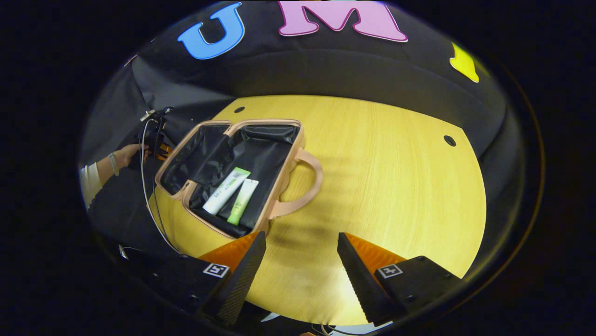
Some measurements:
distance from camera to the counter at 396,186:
27.9 centimeters.
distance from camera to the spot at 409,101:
37.5 centimeters.
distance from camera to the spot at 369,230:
24.1 centimeters.
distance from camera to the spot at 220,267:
6.4 centimeters.
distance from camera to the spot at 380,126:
38.8 centimeters.
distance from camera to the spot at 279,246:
25.3 centimeters.
